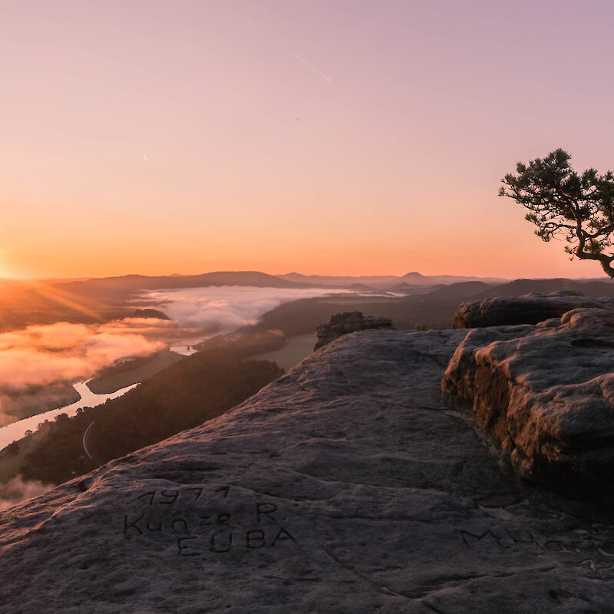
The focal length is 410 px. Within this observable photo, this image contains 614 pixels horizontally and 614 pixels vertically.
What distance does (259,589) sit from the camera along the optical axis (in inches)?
184

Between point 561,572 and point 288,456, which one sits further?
point 288,456

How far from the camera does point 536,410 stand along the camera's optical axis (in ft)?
23.3

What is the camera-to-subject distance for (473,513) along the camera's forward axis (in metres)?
6.56

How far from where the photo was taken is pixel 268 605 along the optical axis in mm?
4406

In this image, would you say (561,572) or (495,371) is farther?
(495,371)

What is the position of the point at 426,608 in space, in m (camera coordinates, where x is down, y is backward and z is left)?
(3.21, -4.39, -1.27)

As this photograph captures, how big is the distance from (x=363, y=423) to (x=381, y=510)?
3.62m

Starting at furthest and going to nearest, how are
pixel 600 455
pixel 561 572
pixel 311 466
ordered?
pixel 311 466 → pixel 600 455 → pixel 561 572

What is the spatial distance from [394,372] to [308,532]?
8252mm

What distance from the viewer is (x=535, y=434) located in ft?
23.0

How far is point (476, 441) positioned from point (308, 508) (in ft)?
15.1

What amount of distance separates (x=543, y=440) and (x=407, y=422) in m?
3.67

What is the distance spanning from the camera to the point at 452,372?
11.2 m

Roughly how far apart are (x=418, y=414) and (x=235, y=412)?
205 inches

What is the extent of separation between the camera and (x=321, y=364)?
14.6 metres

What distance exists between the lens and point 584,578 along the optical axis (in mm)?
4840

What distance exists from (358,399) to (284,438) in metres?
3.13

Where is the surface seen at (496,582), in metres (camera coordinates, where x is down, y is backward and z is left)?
(3.19, -4.75, -2.19)

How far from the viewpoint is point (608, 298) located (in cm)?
2248

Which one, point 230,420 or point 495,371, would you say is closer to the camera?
point 495,371

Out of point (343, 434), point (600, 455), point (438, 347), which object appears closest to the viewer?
point (600, 455)

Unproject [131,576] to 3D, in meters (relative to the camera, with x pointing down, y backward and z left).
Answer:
(3.22, -4.93, 2.10)
